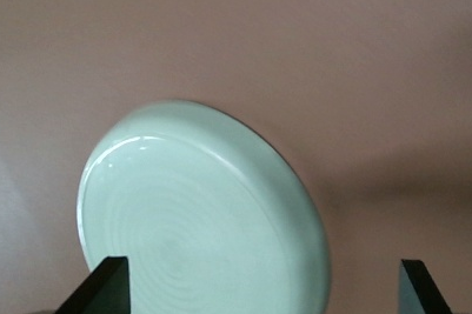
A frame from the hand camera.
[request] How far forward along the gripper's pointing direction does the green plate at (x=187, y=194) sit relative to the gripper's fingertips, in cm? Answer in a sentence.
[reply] Projected onto the approach axis, the distance from the fingertips to the green plate at (x=187, y=194) comes to 9.8 cm.
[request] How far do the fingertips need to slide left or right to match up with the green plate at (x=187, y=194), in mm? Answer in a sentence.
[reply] The side offset from the fingertips to the green plate at (x=187, y=194) works out to 51 mm left.
